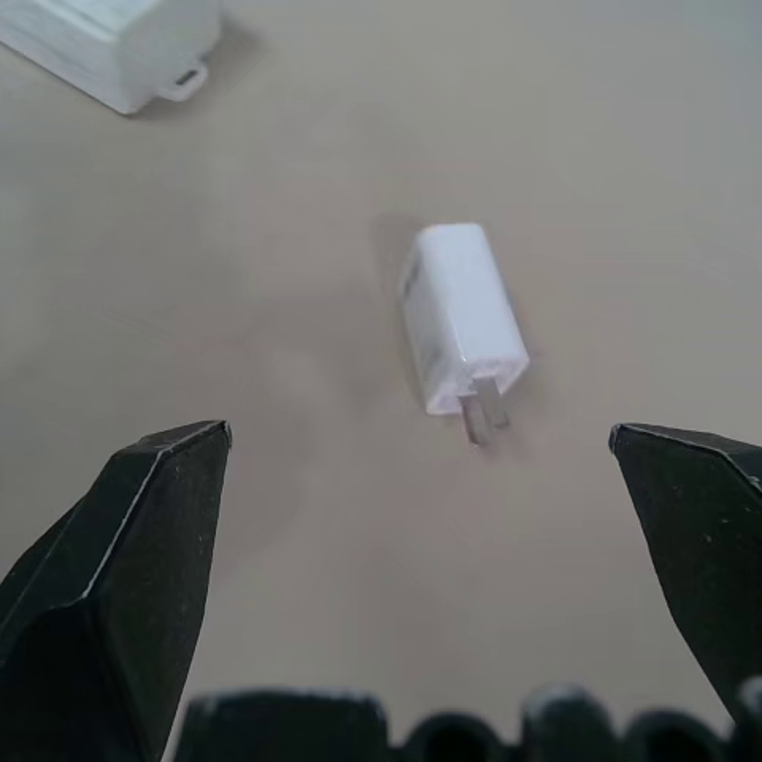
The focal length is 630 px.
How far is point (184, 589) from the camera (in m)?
0.079
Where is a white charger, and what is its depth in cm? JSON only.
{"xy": [465, 340], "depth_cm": 17.9}
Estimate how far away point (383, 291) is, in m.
0.226
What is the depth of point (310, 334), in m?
0.213
